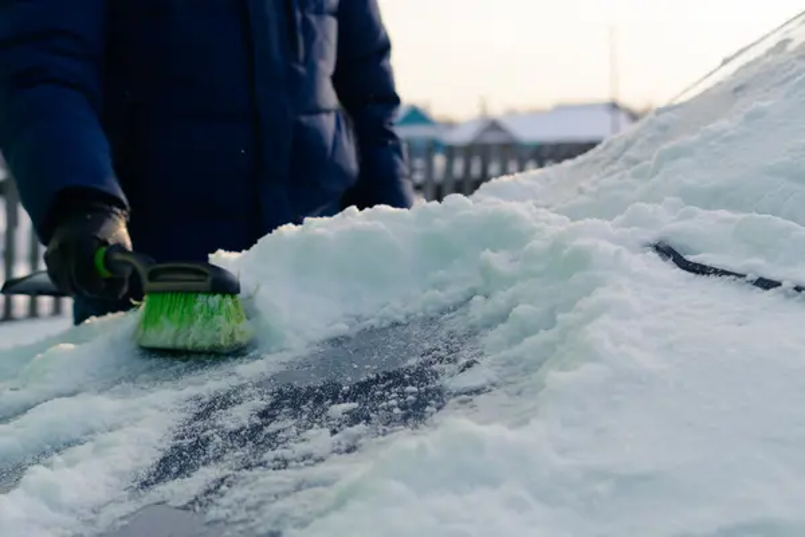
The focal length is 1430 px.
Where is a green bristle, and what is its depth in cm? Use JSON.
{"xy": [192, 322], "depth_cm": 166.7}
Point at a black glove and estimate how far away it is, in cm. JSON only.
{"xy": [83, 246], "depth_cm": 185.8}
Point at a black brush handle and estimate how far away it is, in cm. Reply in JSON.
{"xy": [122, 262], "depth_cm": 180.2}
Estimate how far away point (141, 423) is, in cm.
145.2
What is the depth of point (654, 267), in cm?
150.0
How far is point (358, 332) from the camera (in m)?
1.623
